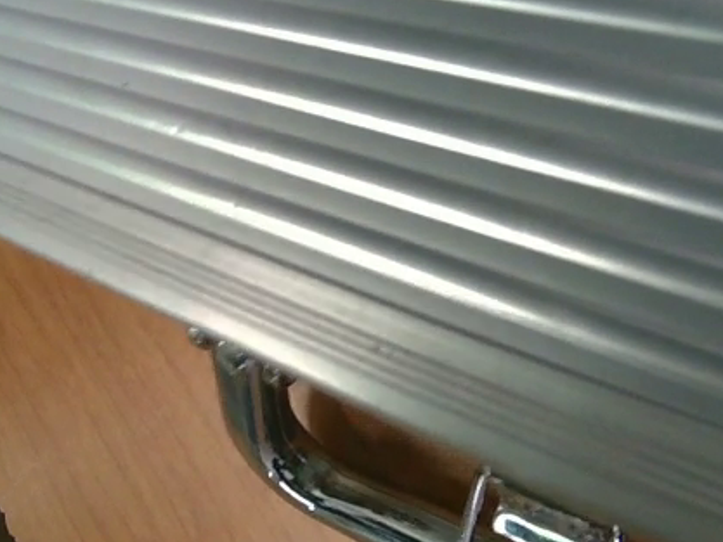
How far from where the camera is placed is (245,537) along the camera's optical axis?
0.434ft

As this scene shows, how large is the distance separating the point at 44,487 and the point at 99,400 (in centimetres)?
3.1

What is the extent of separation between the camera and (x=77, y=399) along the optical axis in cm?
15.3

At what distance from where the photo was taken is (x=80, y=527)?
0.154m

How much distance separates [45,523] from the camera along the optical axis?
0.159 metres

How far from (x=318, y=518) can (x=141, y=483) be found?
0.049 m

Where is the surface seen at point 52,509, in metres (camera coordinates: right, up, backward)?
(-0.074, -0.058, -0.158)

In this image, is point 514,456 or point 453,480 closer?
point 514,456

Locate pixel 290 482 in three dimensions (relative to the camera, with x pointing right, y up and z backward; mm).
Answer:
(-12, -37, -116)

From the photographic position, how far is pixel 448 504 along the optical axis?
11.3 cm

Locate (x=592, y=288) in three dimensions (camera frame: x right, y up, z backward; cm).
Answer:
(1.7, -0.1, -5.2)

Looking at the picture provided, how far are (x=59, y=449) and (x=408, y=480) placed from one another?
0.292 feet

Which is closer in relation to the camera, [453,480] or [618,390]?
[618,390]

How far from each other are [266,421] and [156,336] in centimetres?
4.2

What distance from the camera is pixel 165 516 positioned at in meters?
0.142

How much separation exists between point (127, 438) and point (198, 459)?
20 millimetres

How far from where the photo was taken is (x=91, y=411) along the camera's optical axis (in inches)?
5.94

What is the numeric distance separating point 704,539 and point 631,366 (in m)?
0.014

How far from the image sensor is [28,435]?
161 mm

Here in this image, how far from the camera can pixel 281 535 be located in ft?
0.421
